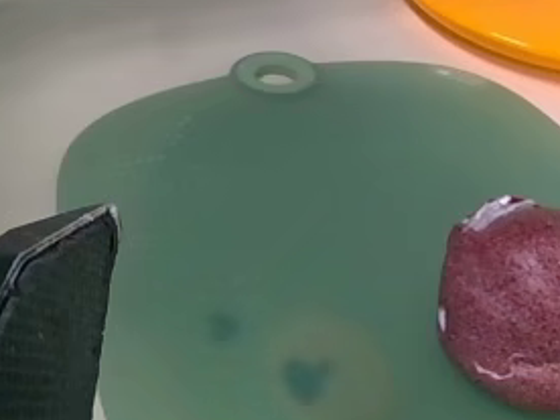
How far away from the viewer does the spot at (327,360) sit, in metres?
It's 0.244 metres away.

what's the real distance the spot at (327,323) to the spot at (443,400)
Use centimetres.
4.3 centimetres or so.

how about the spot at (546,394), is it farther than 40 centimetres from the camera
Nope

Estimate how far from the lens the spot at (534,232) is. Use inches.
Approximately 8.5 inches.

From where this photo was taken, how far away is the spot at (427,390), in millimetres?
It's 239 millimetres away.

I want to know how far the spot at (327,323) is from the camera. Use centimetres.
It's roughly 25.5 centimetres from the lens.

